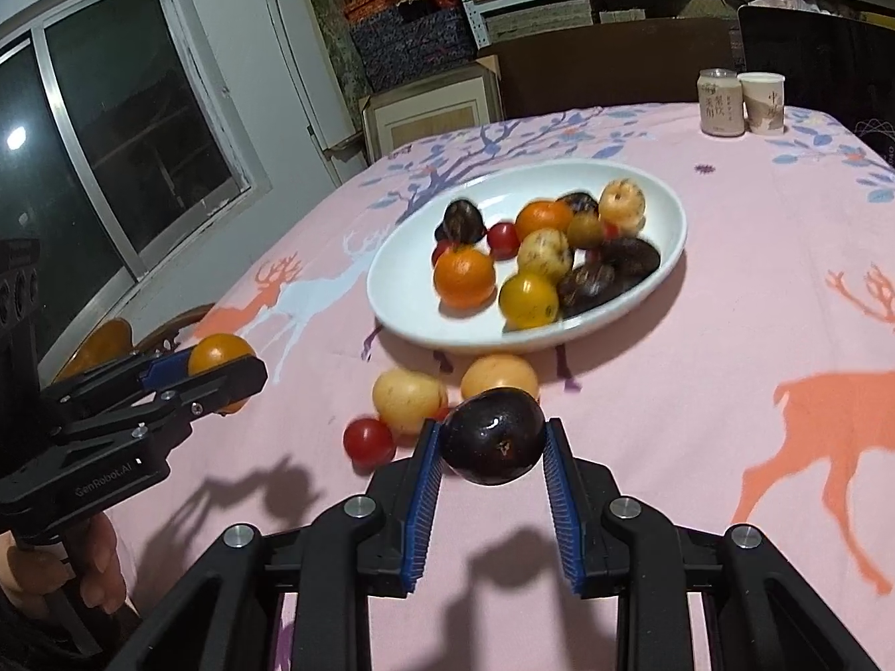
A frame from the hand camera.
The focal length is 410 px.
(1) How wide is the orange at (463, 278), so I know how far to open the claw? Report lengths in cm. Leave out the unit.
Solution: 4.4
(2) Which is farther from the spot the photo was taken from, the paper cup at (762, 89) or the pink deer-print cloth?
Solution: paper cup
